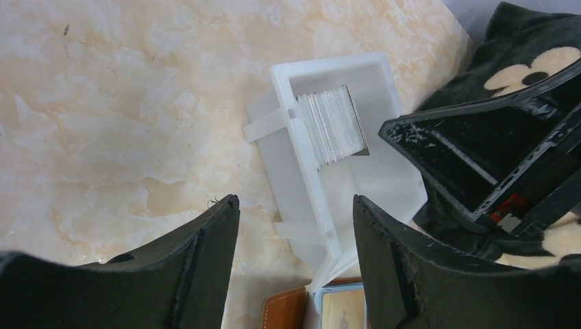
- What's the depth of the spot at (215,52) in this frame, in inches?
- Maybe 10.3 in.
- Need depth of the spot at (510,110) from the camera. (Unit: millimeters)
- The spot at (510,110) sits about 141 mm away.
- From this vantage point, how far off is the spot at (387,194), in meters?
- It's roughly 0.299 m from the lens.
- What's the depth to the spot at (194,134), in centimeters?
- Approximately 24.4 cm.
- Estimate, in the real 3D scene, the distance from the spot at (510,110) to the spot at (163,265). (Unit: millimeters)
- Straight line: 161 mm.
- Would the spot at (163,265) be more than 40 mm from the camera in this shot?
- Yep
